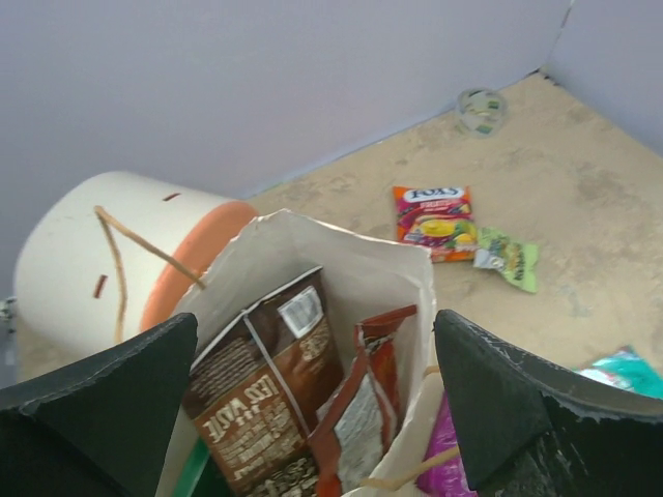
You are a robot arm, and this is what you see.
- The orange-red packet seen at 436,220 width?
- 12.2 centimetres
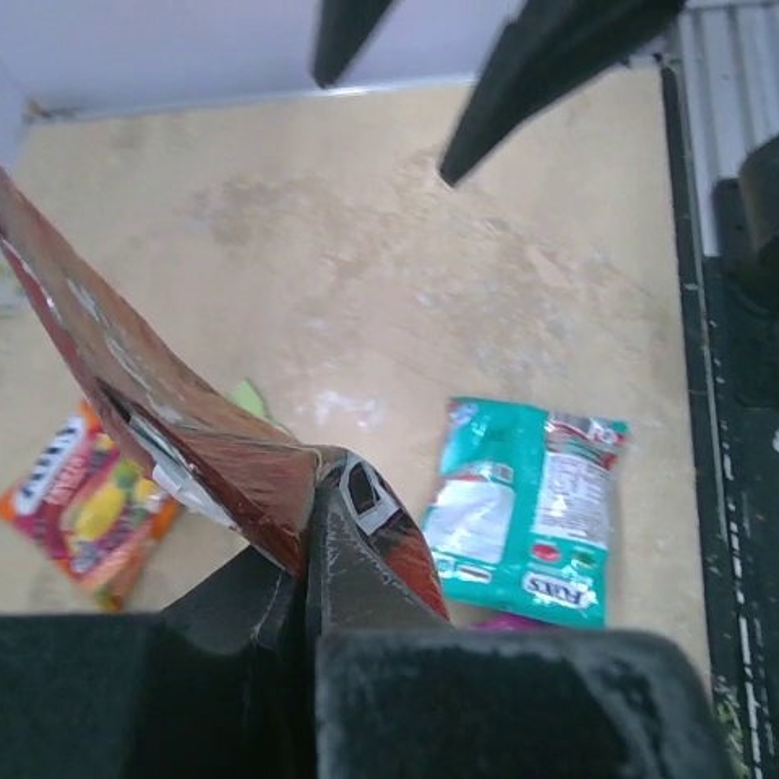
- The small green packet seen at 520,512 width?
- 12.1 centimetres
